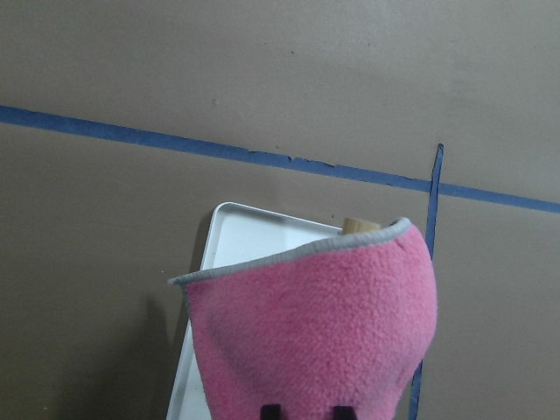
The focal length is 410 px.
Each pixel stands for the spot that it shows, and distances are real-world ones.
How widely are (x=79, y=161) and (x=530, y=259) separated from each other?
0.40 m

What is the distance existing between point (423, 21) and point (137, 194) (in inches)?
10.71

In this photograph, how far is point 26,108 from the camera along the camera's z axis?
24.4cm

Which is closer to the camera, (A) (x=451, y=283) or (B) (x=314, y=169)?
(B) (x=314, y=169)

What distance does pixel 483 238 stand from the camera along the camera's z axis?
1.211ft

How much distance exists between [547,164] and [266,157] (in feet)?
0.95

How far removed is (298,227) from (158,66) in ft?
0.48

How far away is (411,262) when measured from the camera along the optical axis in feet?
0.53

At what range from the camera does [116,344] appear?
26.3 centimetres

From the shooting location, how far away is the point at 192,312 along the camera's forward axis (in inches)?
7.52

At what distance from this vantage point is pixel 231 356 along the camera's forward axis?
0.17 meters

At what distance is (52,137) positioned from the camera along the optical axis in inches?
9.81

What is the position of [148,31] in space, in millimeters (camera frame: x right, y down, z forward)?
(-87, -120, 268)

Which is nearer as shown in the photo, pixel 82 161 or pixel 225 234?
pixel 82 161

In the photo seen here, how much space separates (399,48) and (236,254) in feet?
0.70

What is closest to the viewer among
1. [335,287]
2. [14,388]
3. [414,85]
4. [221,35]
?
[335,287]

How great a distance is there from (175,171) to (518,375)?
367 mm

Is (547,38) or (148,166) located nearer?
(148,166)

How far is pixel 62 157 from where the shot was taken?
0.824ft

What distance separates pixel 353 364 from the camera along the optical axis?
14.7 cm

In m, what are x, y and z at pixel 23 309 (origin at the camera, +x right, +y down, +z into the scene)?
(-0.155, 0.058, 0.244)

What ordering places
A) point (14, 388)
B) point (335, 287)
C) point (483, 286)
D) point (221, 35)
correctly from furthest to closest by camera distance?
point (483, 286) > point (221, 35) > point (14, 388) > point (335, 287)

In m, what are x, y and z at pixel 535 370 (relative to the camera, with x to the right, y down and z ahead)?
(0.248, 0.154, 0.394)
